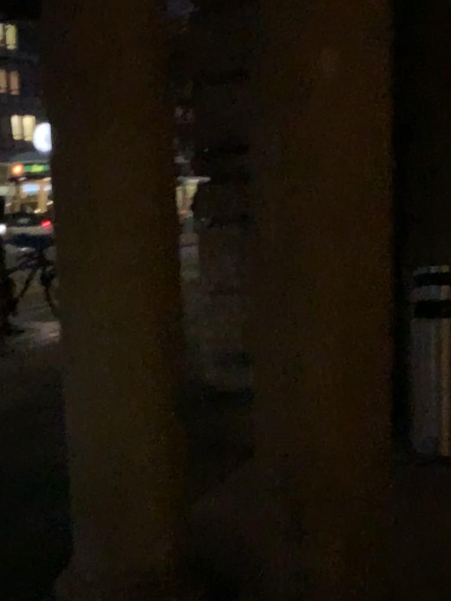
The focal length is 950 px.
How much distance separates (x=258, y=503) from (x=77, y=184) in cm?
189

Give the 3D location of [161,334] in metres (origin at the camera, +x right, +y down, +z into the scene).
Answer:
(-0.20, 0.11, 2.94)

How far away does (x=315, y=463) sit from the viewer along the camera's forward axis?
275 cm

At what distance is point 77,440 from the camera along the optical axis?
306 centimetres

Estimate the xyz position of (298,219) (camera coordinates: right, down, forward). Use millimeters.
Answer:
(204, -226, 2707)

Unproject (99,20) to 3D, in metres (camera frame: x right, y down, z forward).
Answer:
(-0.38, -0.83, 2.86)

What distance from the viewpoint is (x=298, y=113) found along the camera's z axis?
2685 mm

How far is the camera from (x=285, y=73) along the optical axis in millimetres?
2698

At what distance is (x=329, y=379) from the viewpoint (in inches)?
106

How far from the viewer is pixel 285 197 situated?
2.74 m

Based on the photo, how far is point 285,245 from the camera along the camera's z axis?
2.75 meters

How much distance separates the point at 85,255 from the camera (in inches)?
117

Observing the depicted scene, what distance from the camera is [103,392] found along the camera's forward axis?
2.99 metres
